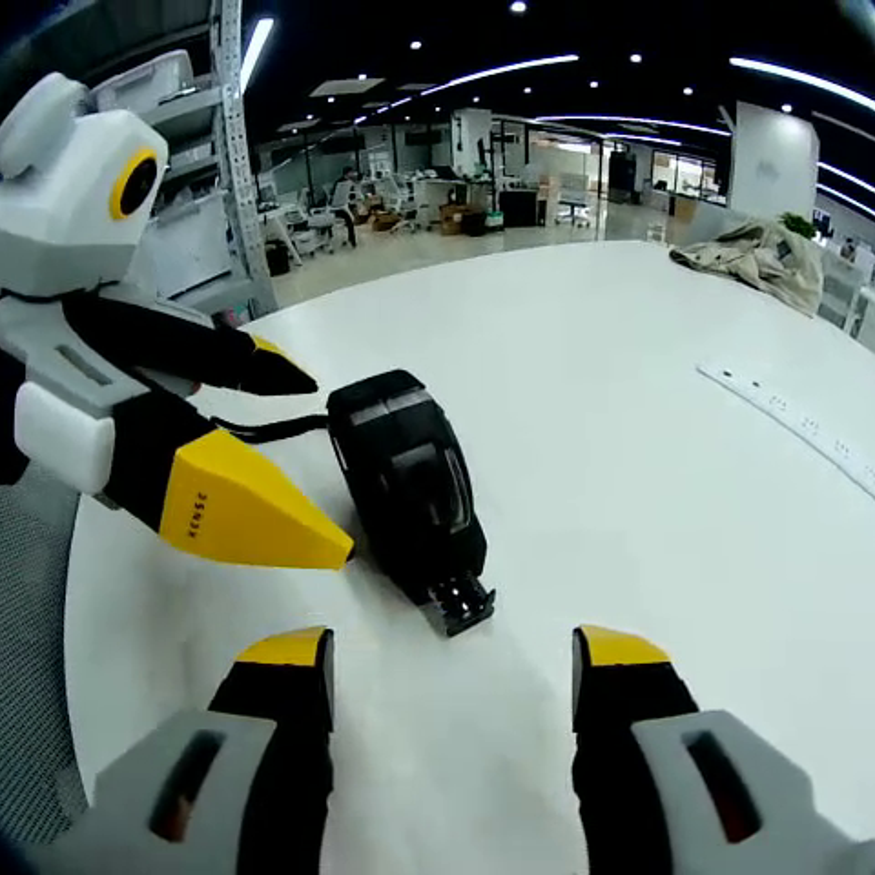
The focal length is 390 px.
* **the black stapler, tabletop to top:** 8.5 centimetres
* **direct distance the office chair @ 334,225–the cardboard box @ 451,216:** 141.1 centimetres
